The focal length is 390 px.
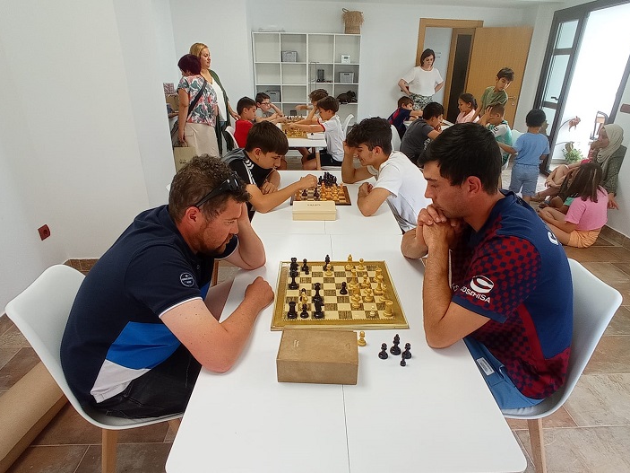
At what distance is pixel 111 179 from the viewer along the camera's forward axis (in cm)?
284

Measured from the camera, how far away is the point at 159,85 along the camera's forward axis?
324 cm

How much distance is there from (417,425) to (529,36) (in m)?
7.13

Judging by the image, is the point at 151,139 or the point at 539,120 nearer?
the point at 151,139

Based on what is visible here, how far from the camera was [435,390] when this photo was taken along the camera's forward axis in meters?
1.01

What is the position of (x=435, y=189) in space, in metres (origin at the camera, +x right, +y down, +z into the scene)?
(0.41, -0.16, 1.31)

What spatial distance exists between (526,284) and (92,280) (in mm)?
1271

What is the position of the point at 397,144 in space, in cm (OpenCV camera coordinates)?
(116, -128, 538)

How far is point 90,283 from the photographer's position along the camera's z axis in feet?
3.89

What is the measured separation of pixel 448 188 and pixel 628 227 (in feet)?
11.5

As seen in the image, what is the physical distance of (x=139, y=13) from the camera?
2870 millimetres

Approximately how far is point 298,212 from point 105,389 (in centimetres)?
117

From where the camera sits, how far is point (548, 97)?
19.4 feet

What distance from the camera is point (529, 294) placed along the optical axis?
1.10m

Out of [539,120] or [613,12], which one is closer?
[539,120]

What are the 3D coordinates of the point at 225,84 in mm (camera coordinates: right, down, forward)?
(-1435, -2437, 6241)

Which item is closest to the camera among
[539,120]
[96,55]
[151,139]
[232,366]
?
[232,366]

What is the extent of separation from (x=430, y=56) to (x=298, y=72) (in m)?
2.26

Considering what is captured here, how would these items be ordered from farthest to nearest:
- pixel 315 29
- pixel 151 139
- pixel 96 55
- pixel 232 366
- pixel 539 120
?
pixel 315 29 → pixel 539 120 → pixel 151 139 → pixel 96 55 → pixel 232 366

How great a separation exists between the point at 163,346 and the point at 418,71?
643cm

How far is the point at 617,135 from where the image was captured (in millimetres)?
3695

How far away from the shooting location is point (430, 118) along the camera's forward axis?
13.1 feet

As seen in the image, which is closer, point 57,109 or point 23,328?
point 23,328
